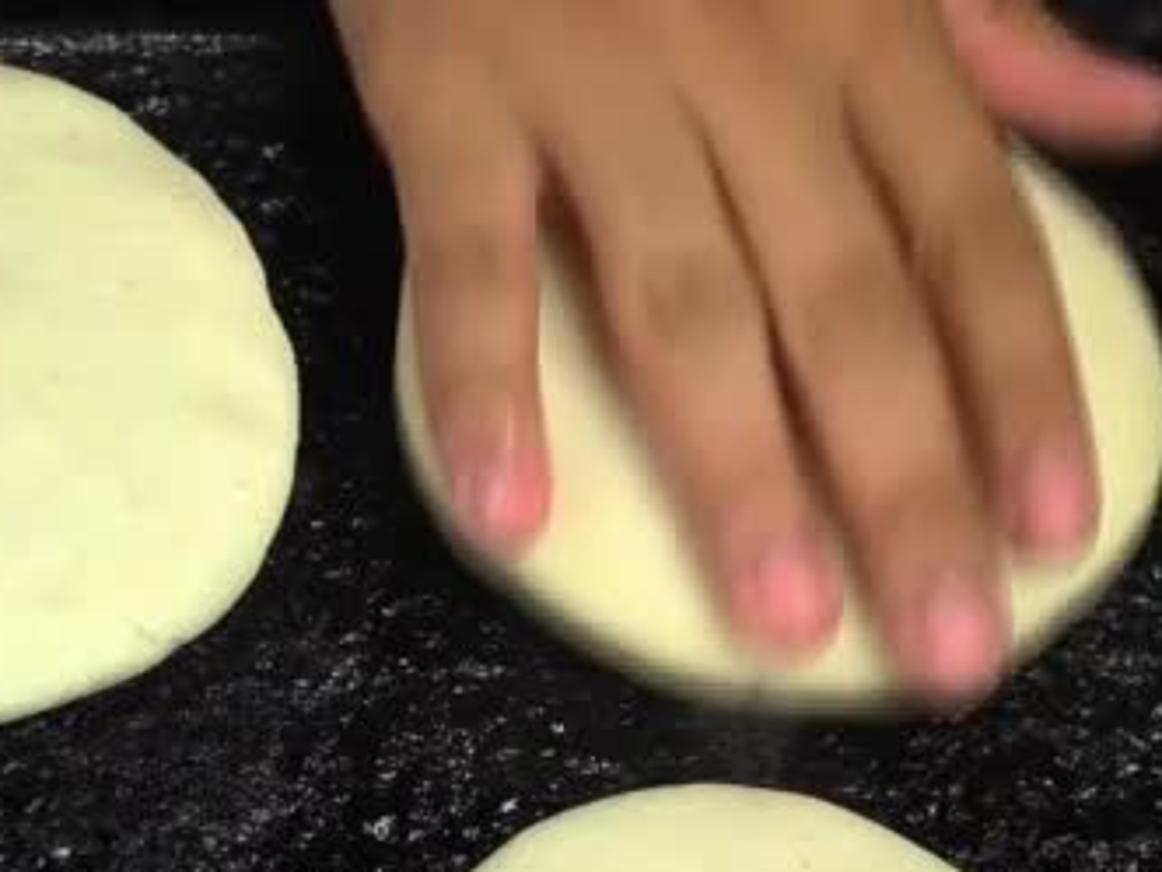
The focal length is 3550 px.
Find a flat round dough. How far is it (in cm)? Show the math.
Location: (642, 534)
Endpoints: (474, 562), (1160, 407)
Size in pixels = √((1160 − 474)² + (562 − 407)²) = 703 px
Physical size ≈ 10.5 cm
Depth = focal length × physical size / size in pixels = 3550 × 10.5 / 703 = 53.0 cm
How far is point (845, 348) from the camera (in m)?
0.54
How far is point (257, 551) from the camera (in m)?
0.53
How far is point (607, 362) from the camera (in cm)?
54.5
